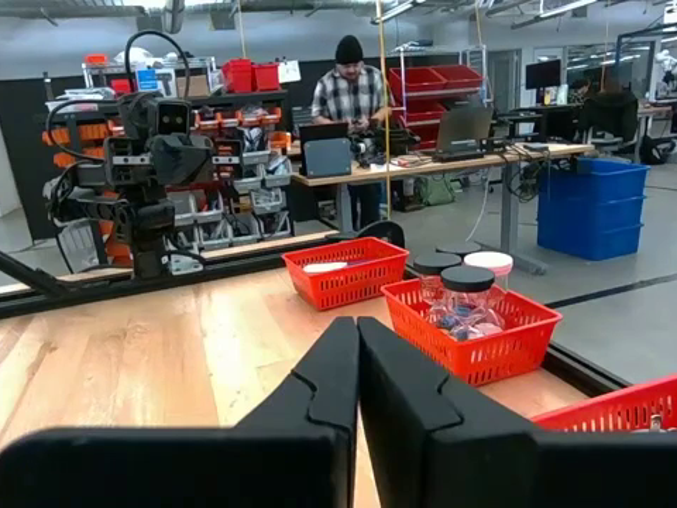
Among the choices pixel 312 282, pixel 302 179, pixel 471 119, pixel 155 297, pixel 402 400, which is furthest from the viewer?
pixel 471 119

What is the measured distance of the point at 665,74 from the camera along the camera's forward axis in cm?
464.5

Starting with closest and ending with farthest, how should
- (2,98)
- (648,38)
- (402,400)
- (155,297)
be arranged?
1. (402,400)
2. (155,297)
3. (2,98)
4. (648,38)

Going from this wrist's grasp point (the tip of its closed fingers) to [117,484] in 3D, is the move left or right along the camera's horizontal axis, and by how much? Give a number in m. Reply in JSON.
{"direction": "left", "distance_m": 0.021}

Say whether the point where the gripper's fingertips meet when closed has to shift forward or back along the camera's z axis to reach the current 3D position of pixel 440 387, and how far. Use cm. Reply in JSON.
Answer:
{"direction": "back", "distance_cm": 3.9}

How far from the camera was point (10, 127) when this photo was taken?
3321mm

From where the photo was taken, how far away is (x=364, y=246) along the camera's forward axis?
2.330 ft

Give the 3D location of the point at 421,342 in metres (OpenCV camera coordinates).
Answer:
(0.080, 0.086, 0.450)

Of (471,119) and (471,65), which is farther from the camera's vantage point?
(471,65)

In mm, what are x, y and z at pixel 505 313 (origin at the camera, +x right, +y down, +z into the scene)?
(167, 61, 470)

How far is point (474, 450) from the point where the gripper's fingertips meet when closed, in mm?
63

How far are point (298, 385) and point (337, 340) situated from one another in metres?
0.02

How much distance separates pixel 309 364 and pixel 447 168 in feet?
8.14

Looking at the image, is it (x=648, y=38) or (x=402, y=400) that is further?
(x=648, y=38)

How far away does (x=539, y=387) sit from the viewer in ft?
1.34

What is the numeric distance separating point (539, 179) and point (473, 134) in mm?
676

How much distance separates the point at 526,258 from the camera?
2.88 m

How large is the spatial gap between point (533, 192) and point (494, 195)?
112.8 cm

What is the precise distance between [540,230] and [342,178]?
168.0cm

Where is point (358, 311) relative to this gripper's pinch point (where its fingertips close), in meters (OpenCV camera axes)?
(0.022, 0.054, 0.480)

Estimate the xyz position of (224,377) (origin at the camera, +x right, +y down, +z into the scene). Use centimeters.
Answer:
(-11.7, 12.6, 46.1)

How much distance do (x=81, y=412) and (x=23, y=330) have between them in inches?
10.86

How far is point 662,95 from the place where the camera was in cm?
468.8

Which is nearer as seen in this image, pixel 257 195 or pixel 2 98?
pixel 257 195

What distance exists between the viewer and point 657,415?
314 mm

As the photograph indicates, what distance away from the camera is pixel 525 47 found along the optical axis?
15.522ft

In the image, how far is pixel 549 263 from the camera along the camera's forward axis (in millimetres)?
2937
